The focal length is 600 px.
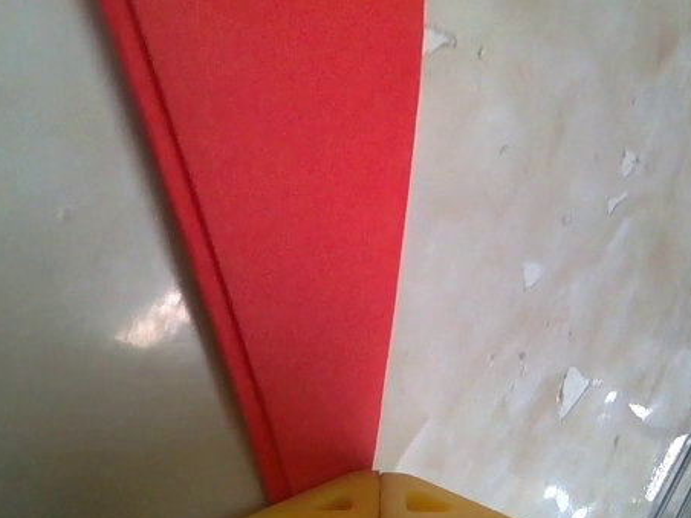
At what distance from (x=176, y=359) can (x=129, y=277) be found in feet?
0.037

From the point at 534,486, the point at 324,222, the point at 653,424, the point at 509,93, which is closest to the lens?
the point at 324,222

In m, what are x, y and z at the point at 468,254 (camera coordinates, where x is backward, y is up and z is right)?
(-0.103, 0.001, 0.021)

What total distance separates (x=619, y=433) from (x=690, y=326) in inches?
2.33

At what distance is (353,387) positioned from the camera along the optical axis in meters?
0.084

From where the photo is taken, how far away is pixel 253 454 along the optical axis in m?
0.077

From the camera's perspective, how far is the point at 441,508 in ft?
0.254

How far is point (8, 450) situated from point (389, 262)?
5.0cm

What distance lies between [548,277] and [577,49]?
0.149 feet

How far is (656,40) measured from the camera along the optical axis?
143 millimetres

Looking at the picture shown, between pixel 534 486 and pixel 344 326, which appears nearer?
pixel 344 326

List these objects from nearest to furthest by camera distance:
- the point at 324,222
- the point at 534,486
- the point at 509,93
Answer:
1. the point at 324,222
2. the point at 509,93
3. the point at 534,486

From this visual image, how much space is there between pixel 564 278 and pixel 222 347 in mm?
88

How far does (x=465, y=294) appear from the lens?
10.4 cm

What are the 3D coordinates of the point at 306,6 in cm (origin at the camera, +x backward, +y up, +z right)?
(-6.8, 2.8, -0.4)

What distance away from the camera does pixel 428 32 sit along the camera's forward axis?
0.283 ft

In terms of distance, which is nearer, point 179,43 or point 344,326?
point 179,43

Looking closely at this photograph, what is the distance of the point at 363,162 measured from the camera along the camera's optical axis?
3.07 inches

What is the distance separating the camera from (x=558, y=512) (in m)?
0.153

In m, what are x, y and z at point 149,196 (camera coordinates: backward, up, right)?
(-0.062, 0.006, -0.020)

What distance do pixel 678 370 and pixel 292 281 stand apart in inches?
7.35

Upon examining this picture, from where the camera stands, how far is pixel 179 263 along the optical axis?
0.214ft

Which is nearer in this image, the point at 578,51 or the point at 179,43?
the point at 179,43
